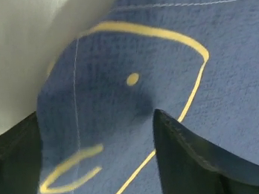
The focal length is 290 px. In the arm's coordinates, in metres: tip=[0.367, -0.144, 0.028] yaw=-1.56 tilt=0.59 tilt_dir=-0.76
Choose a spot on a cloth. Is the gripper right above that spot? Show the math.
Cloth: at (227, 50)
Spot straight below the gripper: (93, 111)
Offset right in the image ≈ 0.089 m
Offset up in the image ≈ 0.020 m
Image right, in the arm's axes = (cos(yaw), sin(yaw)) = (cos(-1.56), sin(-1.56)) = (0.011, -1.000)
Image up, in the arm's axes = (-sin(yaw), cos(yaw)) = (1.000, 0.011)
Move = offset right · image right + offset up · image up = 0.089 · (0.011, -1.000) + 0.020 · (1.000, 0.011) = (0.021, -0.089) m
Goal = tip + move = (0.367, -0.144) + (0.021, -0.089) = (0.388, -0.233) m
Distance to move = √(0.021² + (-0.089)²) = 0.091 m
Lined up (within 0.02 m)? 0.091 ≥ 0.02, so no
